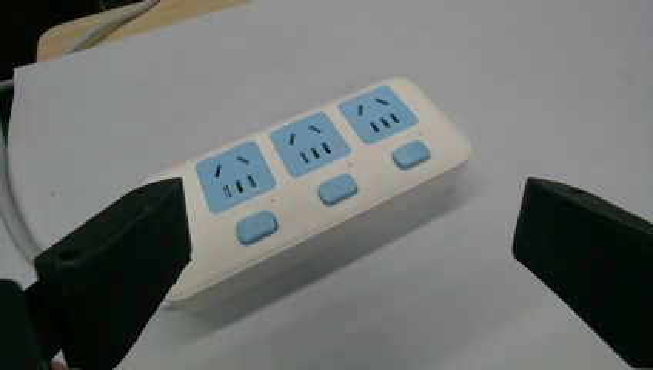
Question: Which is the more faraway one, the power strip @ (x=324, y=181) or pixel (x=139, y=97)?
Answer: pixel (x=139, y=97)

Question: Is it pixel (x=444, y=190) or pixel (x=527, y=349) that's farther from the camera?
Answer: pixel (x=444, y=190)

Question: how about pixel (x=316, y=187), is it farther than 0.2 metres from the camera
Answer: no

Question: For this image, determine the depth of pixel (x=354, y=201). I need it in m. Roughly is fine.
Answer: 0.16

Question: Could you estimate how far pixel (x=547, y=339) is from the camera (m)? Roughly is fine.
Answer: 0.15

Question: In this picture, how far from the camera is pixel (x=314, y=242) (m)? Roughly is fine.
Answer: 0.16

